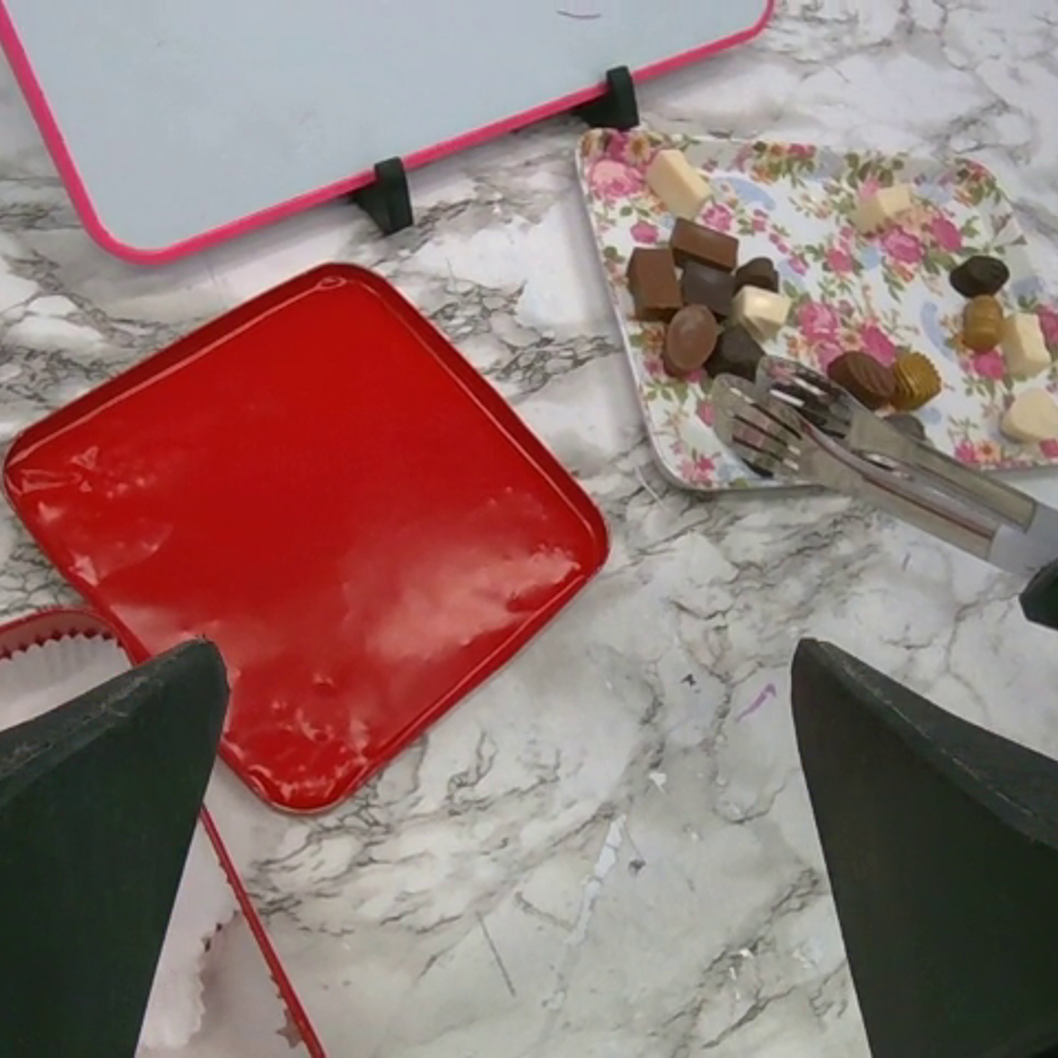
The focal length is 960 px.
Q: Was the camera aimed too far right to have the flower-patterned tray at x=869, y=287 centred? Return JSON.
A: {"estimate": "no"}
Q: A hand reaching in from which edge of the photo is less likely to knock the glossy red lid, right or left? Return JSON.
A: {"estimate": "right"}
